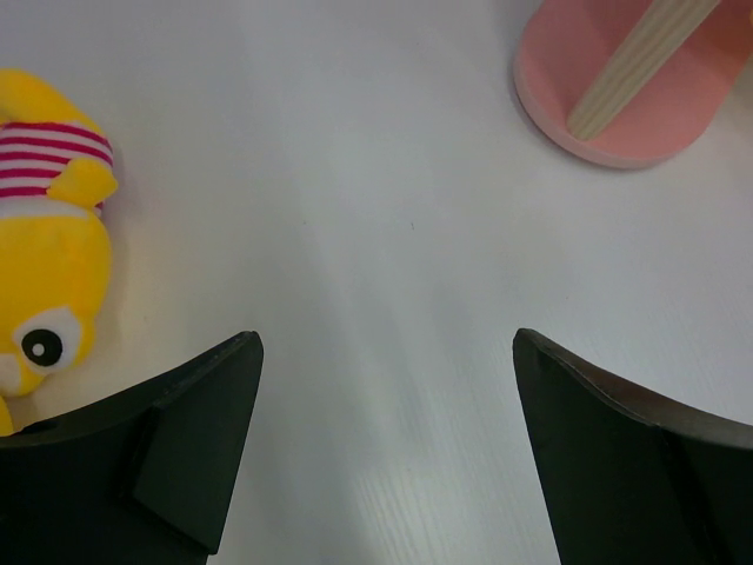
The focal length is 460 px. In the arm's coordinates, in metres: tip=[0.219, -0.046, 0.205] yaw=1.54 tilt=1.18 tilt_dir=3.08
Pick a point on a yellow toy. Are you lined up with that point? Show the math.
Yellow toy: at (55, 153)
Spot straight below the gripper: (369, 390)
Gap right in the picture ≈ -0.207 m
Gap up in the picture ≈ 0.143 m
Picture right, in the arm's axes = (cos(yaw), sin(yaw)) = (cos(1.54), sin(1.54)) = (0.031, 1.000)
Picture up, in the arm's axes = (-sin(yaw), cos(yaw)) = (-1.000, 0.031)
Move = gap right · picture right + gap up · picture up = -0.207 · (0.031, 1.000) + 0.143 · (-1.000, 0.031) = (-0.149, -0.203) m
Goal = tip + move = (0.219, -0.046) + (-0.149, -0.203) = (0.070, -0.249) m
Length of the move = √((-0.149)² + (-0.203)²) = 0.252 m
Lined up (within 0.02 m)? 0.252 ≥ 0.02, so no
